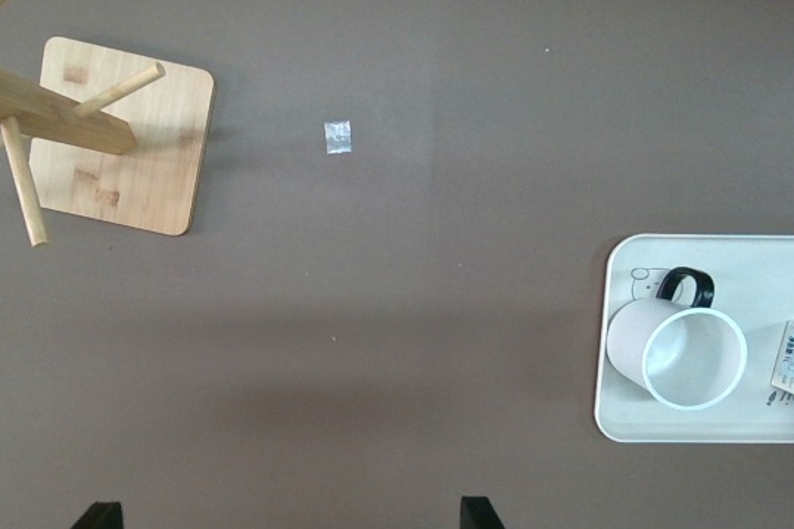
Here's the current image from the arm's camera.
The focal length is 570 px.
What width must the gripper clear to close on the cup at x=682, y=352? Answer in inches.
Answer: 3.7 in
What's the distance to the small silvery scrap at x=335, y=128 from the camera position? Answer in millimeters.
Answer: 553 mm
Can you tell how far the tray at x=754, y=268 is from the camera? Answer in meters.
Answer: 0.576 m
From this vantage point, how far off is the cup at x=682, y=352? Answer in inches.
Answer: 23.2 in
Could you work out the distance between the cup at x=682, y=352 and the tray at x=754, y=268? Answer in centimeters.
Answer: 11.0 cm
